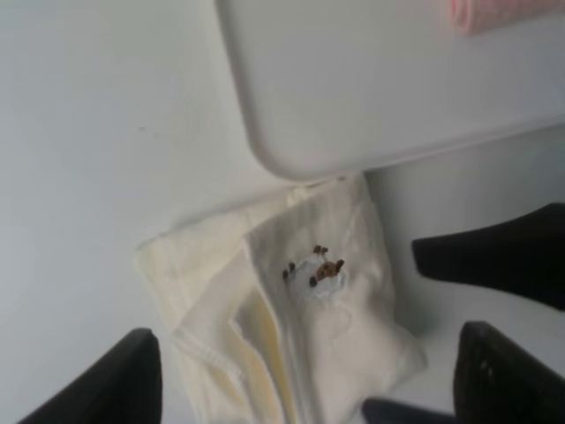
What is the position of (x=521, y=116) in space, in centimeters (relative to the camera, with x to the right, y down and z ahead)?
(15.4, -6.0, 35.0)

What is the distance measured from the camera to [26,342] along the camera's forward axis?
0.308m

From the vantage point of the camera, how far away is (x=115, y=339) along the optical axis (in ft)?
1.041

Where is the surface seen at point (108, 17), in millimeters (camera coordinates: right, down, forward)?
(-96, -105, 297)

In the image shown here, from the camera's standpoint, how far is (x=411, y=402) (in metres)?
0.358

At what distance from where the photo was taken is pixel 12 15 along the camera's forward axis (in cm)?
28.8

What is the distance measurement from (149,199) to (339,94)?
12.9 centimetres

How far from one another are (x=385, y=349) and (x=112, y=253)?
0.179 metres

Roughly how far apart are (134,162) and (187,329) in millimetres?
104

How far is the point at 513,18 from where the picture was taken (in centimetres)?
33.1

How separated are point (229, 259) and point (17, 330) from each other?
12.6cm

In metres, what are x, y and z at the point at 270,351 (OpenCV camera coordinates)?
(-0.008, 0.087, 0.329)

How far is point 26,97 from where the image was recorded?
11.58 inches

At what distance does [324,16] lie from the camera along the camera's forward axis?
0.319m

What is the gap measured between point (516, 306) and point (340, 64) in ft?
0.662

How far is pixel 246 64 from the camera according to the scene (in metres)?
0.314

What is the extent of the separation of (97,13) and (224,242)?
0.145 m

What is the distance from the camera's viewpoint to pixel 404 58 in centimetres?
33.1
